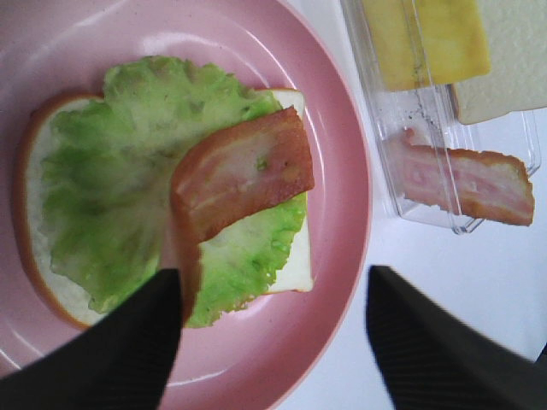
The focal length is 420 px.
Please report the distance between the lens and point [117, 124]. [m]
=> Looks like 0.159 metres.
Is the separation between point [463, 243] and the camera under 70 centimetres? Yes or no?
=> Yes
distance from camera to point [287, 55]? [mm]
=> Depth: 219 millimetres.
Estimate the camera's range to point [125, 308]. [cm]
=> It's about 9.3 centimetres away.
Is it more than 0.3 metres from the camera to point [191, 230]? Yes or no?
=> No
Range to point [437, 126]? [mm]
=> It's roughly 254 millimetres from the lens.
